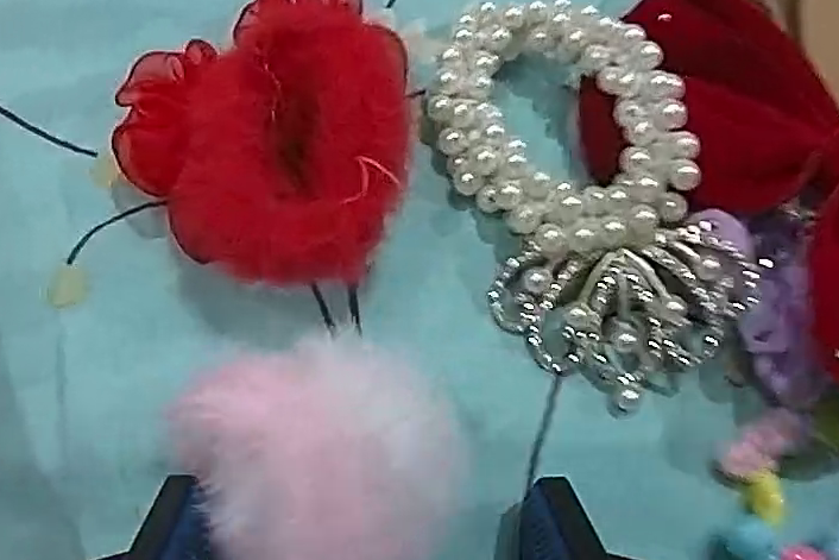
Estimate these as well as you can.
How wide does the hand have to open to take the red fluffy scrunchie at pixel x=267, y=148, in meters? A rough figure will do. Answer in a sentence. To fit around the red fluffy scrunchie at pixel x=267, y=148, the fingers should spread 0.05 meters.
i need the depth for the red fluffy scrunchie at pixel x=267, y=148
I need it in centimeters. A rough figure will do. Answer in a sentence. The z-distance from the camera to the red fluffy scrunchie at pixel x=267, y=148 is 12 centimeters.
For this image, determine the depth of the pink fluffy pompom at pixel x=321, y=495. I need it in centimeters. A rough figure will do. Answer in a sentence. Measured from the camera, the pink fluffy pompom at pixel x=321, y=495 is 10 centimeters away.
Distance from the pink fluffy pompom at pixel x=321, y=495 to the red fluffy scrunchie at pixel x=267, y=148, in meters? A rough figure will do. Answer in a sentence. The direct distance between the red fluffy scrunchie at pixel x=267, y=148 and the pink fluffy pompom at pixel x=321, y=495 works out to 0.06 meters.
